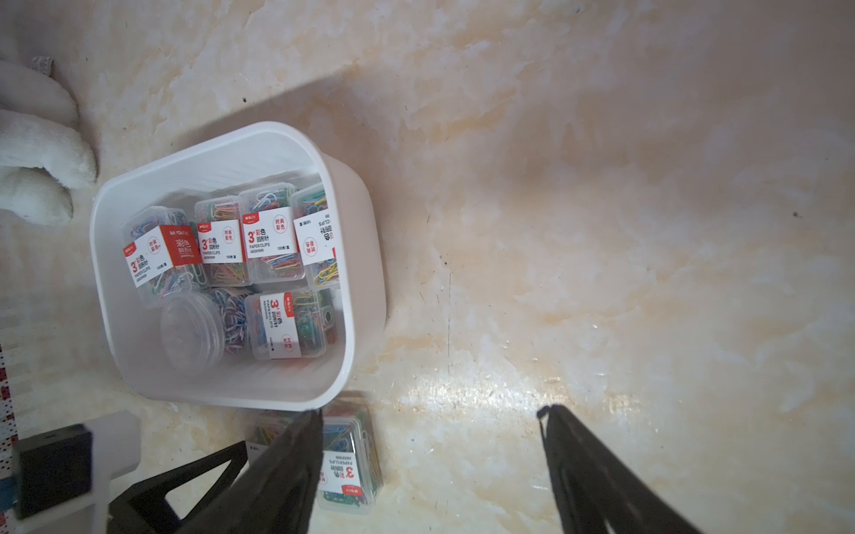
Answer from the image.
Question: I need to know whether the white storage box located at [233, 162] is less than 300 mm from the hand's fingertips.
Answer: yep

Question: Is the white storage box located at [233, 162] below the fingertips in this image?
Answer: nope

